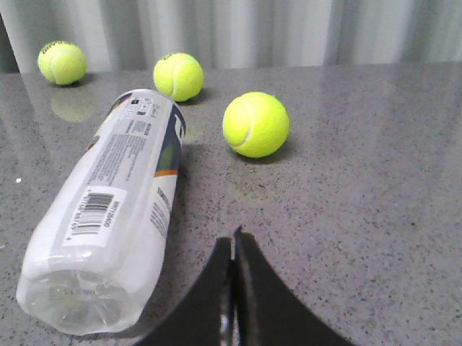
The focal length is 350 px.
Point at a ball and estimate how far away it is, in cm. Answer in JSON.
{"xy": [177, 73], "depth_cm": 46.3}
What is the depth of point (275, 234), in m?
0.276
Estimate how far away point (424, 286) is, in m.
0.236
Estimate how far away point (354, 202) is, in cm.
30.8
